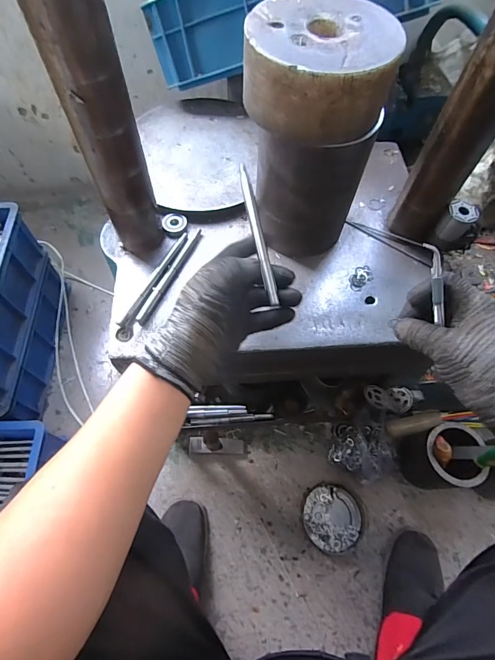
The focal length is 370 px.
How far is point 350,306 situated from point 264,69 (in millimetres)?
293

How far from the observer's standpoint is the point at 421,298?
0.376 metres

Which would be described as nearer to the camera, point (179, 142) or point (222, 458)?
point (179, 142)

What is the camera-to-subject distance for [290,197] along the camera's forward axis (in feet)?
1.427

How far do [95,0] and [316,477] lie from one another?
82.8 cm

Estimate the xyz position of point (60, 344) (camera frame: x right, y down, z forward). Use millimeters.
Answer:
(-463, 33, 924)

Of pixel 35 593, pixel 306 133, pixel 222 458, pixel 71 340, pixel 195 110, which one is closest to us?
pixel 35 593

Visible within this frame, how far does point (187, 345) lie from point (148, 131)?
456mm

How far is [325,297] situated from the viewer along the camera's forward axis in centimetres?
50.2

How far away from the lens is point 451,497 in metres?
0.806

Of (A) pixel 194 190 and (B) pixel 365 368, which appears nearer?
(A) pixel 194 190

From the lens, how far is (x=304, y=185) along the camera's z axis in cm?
41.8

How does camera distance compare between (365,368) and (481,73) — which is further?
(365,368)

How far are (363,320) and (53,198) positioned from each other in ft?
3.536

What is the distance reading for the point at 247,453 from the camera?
2.724ft

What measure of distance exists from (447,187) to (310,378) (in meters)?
0.433

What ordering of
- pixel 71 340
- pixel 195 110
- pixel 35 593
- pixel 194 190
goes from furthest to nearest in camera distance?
pixel 71 340 > pixel 195 110 > pixel 194 190 > pixel 35 593

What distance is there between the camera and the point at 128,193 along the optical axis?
0.437m

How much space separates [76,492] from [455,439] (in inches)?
26.87

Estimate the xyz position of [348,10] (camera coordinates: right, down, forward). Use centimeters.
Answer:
(9.8, -31.1, 35.1)

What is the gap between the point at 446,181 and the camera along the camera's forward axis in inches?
18.01

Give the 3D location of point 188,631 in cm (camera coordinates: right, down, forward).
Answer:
(-5.9, 29.7, 38.5)

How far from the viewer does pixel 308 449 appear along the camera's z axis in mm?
842
